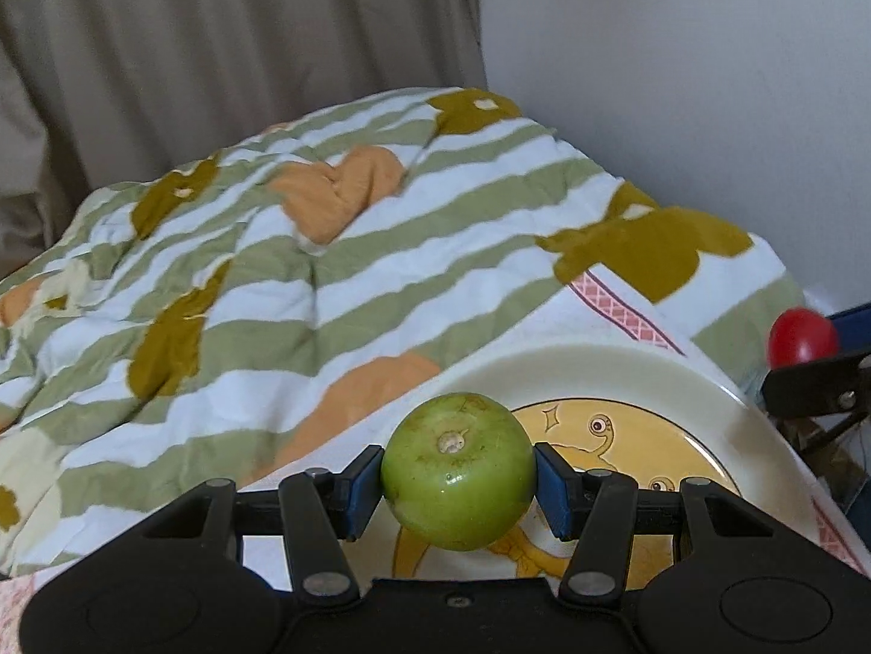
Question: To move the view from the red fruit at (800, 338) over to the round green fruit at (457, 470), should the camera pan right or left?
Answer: left

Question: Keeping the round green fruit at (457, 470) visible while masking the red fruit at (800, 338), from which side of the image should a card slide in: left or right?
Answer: right

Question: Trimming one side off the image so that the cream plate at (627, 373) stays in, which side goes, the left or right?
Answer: left

